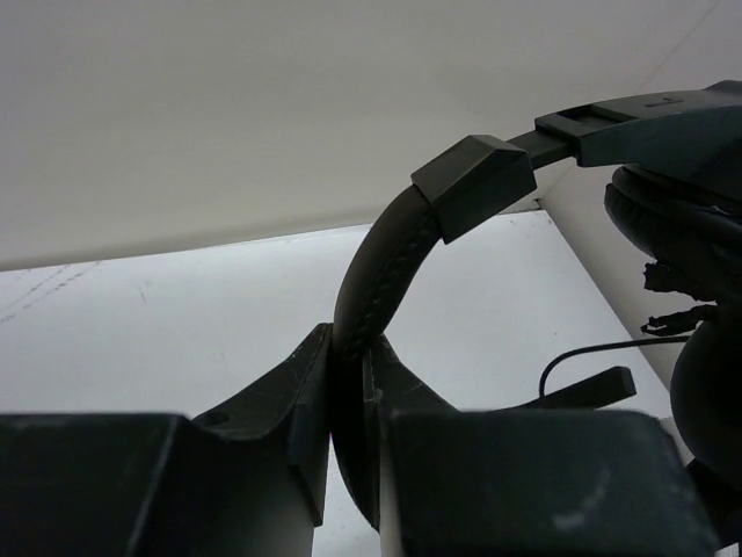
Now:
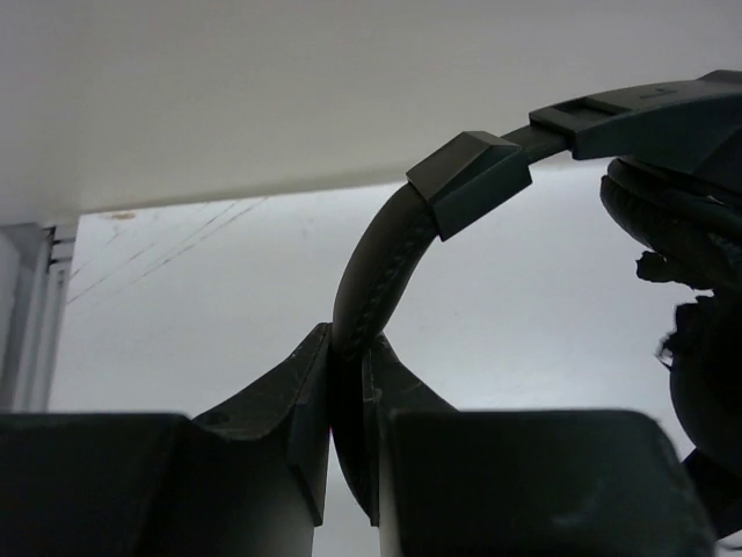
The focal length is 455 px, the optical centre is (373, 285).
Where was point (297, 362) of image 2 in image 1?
on the gripper
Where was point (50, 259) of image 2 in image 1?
out of view
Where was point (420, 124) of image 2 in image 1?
[251, 195]
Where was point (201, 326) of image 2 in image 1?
[28, 401]
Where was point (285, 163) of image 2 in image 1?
[119, 229]
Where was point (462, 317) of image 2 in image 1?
hidden
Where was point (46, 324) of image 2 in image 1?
out of view
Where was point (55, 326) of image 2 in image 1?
out of view
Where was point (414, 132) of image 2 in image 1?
[246, 201]
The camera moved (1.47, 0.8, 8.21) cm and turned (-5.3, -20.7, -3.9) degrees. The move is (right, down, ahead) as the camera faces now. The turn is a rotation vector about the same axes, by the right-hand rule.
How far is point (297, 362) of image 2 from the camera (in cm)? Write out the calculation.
In image 1: it moves with the camera, so can't triangulate
Depth by eye: about 10.9 cm
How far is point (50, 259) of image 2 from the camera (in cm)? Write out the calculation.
In image 1: out of view, so can't triangulate
Depth by eye: about 58.5 cm
